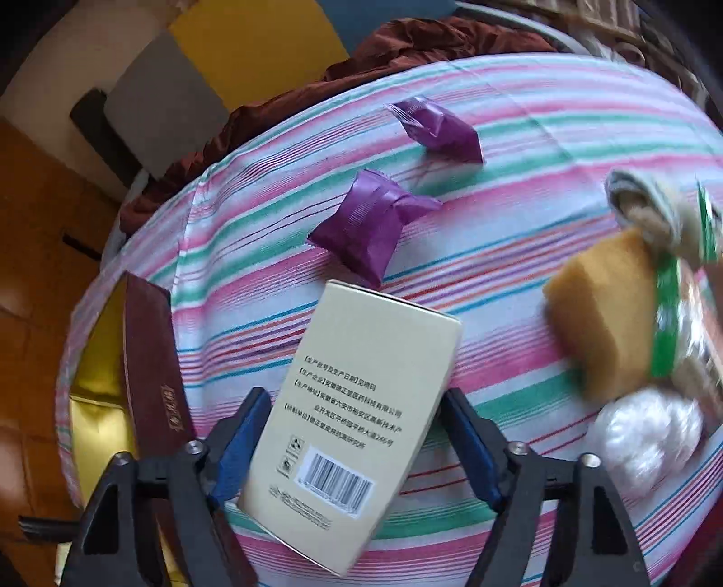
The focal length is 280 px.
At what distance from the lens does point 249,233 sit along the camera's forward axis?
20.9 centimetres

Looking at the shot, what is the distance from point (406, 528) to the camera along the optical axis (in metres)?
0.103

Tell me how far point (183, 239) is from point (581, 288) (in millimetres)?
335

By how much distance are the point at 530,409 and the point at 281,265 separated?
0.171 meters

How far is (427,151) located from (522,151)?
7.2cm

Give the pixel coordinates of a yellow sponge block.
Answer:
(601, 316)

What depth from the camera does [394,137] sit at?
7.56 inches

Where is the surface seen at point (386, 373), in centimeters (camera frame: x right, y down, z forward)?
(1.1, 2.0, 9.5)

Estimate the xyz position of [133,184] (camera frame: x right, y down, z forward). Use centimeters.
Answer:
(-75.0, -44.3, 63.4)

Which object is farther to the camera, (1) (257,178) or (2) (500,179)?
(1) (257,178)

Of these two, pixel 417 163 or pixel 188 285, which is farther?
pixel 188 285

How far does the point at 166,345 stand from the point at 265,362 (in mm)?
105

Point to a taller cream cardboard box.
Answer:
(353, 415)

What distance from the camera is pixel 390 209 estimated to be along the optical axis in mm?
136

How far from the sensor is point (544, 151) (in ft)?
0.465

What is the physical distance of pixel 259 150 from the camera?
259 mm

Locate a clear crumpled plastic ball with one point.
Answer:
[646,433]

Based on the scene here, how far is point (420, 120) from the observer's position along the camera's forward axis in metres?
0.141

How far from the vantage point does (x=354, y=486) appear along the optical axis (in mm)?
82

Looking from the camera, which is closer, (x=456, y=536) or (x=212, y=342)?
(x=456, y=536)

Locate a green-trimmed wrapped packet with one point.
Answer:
(668, 316)
